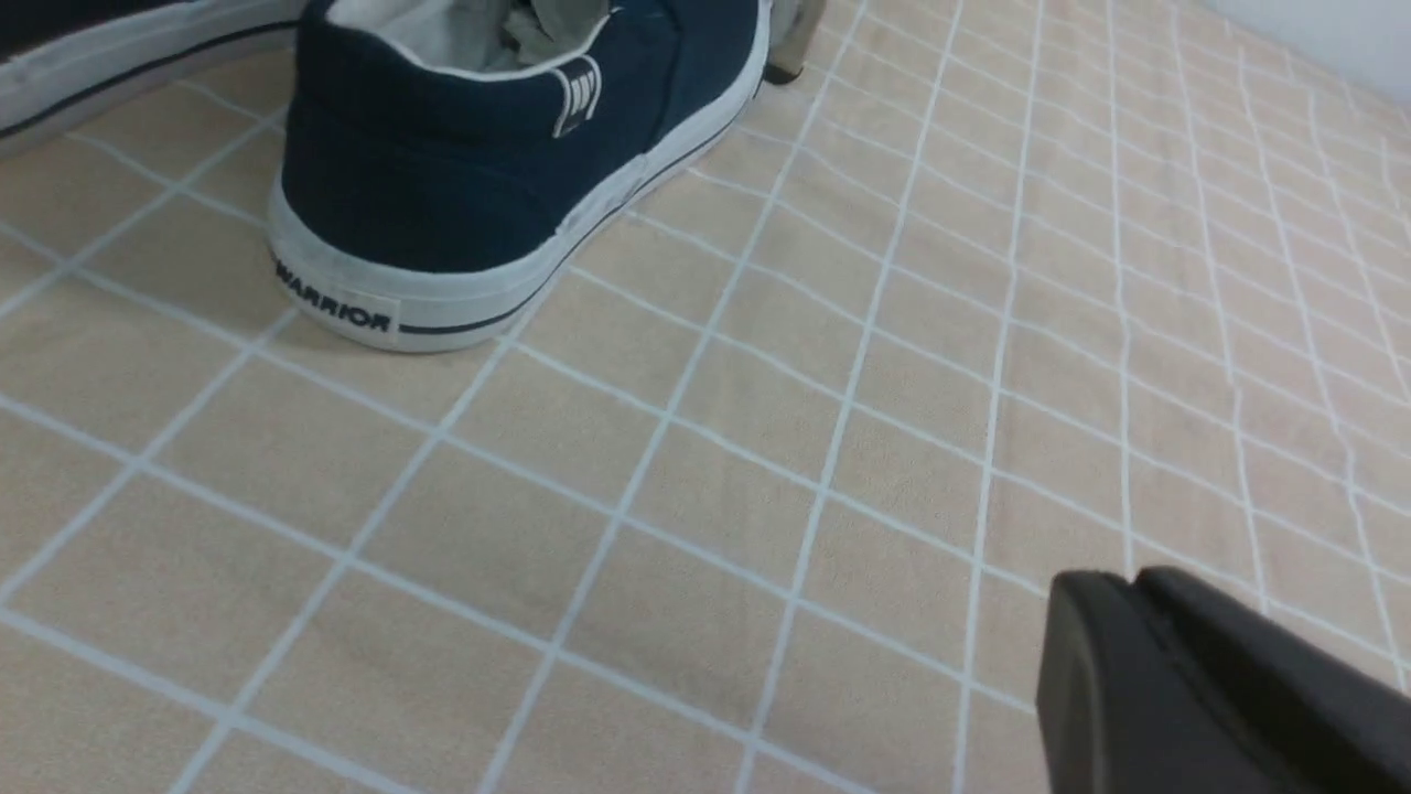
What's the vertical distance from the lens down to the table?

193 mm.

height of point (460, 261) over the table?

31 mm.

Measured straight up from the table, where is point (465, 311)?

16 mm.

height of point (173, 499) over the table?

0 mm.

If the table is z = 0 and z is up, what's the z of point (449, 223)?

41 mm.

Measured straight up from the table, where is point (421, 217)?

43 mm.

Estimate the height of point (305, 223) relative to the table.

28 mm.

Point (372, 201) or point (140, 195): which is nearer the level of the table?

Point (140, 195).

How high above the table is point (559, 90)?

63 mm.

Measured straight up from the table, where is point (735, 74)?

25 mm.

